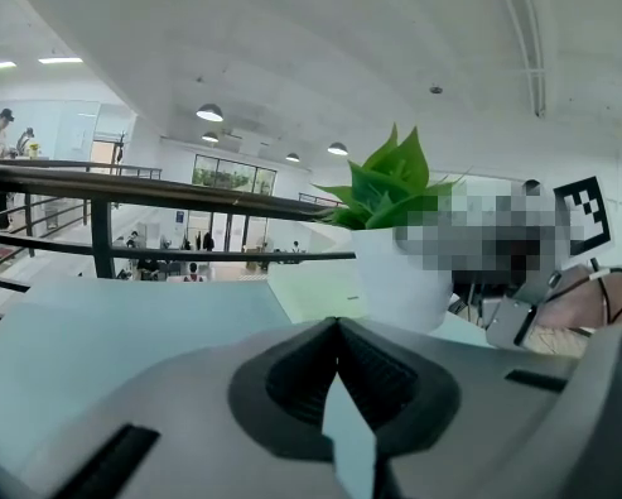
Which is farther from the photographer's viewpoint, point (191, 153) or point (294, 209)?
point (191, 153)

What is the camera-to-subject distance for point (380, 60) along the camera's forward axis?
2067 mm

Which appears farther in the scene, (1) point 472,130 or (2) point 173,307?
(1) point 472,130

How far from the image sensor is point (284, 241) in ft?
27.496

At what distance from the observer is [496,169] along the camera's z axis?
2190 mm

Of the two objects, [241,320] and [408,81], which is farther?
[408,81]

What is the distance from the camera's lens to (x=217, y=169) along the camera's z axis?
20.460 feet

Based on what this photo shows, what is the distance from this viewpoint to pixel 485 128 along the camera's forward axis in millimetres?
2186

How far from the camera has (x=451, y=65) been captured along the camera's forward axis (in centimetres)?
158.9

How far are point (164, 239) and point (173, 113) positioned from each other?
441.1 centimetres

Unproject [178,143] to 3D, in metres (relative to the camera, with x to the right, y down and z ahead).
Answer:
(-4.730, -3.511, 5.346)

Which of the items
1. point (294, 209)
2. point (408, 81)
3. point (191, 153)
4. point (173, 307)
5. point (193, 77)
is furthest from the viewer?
point (191, 153)

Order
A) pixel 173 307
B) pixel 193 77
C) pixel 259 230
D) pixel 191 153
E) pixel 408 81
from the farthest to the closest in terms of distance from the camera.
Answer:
pixel 259 230 → pixel 191 153 → pixel 193 77 → pixel 408 81 → pixel 173 307

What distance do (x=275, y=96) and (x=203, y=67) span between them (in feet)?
6.064

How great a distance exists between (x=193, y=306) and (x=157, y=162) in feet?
24.690

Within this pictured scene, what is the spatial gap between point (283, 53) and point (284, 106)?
77.57 inches

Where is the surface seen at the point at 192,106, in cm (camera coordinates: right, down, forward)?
(-380.8, -422.9, 442.7)

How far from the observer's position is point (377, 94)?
9.879ft

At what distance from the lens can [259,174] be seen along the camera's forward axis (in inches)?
272.87

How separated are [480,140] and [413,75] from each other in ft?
5.680

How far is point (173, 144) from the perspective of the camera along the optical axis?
531.9cm

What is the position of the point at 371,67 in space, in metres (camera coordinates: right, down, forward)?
(1.002, -3.154, 2.309)

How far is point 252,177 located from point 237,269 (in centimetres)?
384.8
